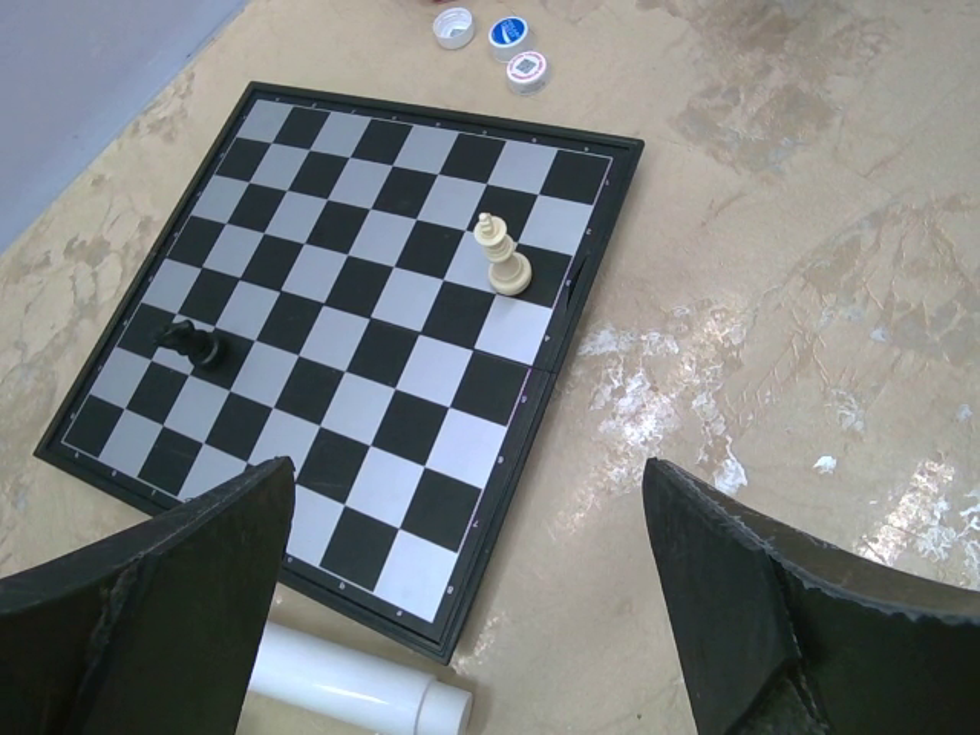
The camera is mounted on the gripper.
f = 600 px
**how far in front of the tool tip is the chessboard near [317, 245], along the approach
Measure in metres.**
Close to 0.245 m.

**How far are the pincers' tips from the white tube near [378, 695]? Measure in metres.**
About 0.195 m.

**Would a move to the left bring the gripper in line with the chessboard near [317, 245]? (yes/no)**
Yes.

